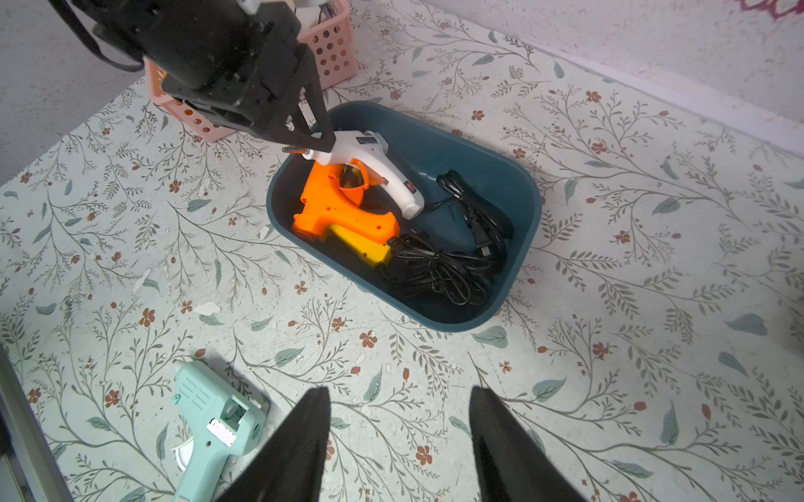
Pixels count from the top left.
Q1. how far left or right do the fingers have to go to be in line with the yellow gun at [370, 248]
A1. I'd say 3.2 centimeters left.

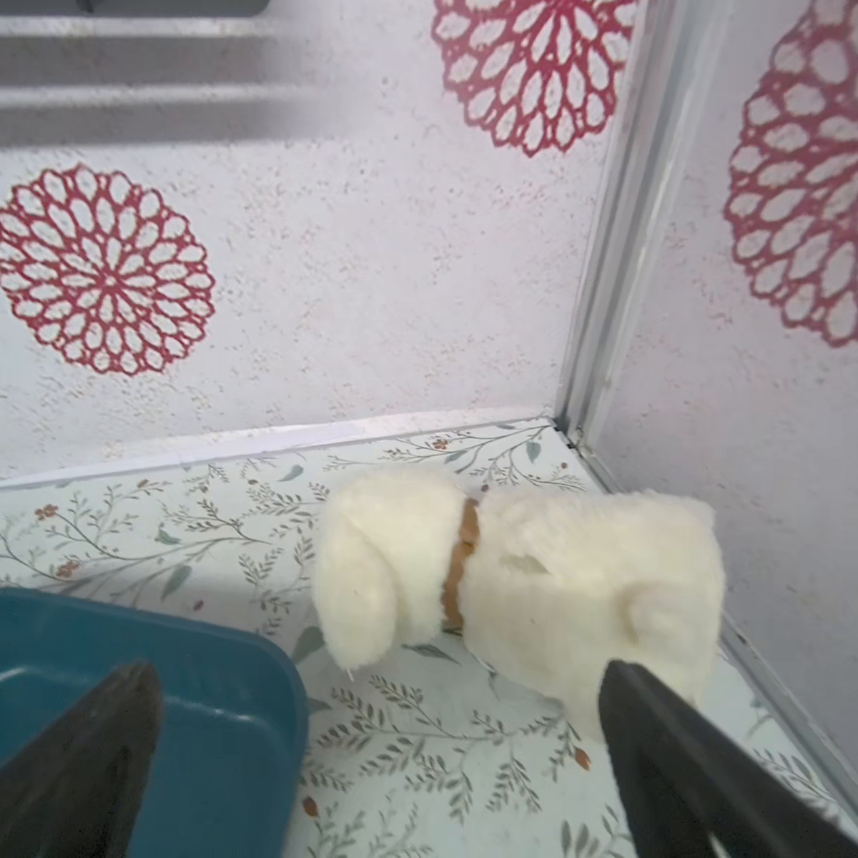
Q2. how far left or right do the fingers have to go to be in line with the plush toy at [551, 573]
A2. I'd say 8.2 centimeters right.

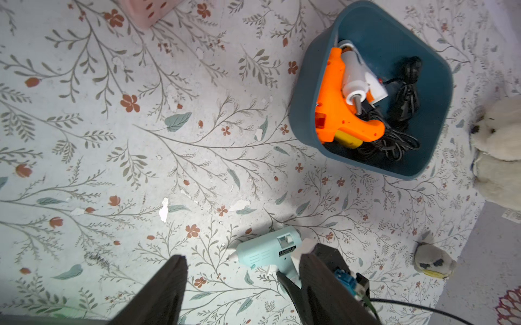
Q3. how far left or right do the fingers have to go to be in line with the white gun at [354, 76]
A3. I'd say 12.7 centimeters right.

